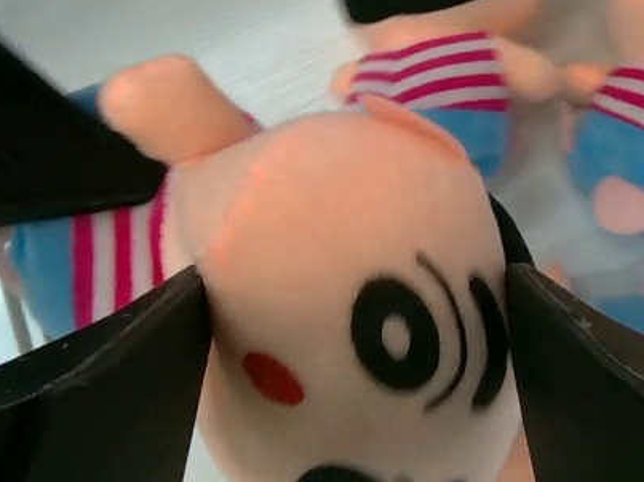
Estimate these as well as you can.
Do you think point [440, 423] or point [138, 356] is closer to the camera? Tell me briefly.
Between point [138, 356] and point [440, 423], the nearer to the camera turns out to be point [138, 356].
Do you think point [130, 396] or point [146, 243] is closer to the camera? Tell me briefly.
Between point [146, 243] and point [130, 396], the nearer to the camera turns out to be point [130, 396].
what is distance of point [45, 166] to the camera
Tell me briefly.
Point [45, 166] appears at a camera distance of 15.9 cm.
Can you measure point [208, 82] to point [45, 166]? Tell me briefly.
distance from point [208, 82] to point [45, 166] is roughly 4.6 cm
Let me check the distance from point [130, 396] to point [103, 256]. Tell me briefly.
The estimated distance from point [103, 256] to point [130, 396] is 7.9 cm.
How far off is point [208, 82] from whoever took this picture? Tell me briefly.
The depth of point [208, 82] is 16.7 cm.
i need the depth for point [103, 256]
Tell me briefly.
Measured from the camera, point [103, 256] is 17.0 cm away.
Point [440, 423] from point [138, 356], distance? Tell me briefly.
The distance of point [440, 423] from point [138, 356] is about 7.1 cm.
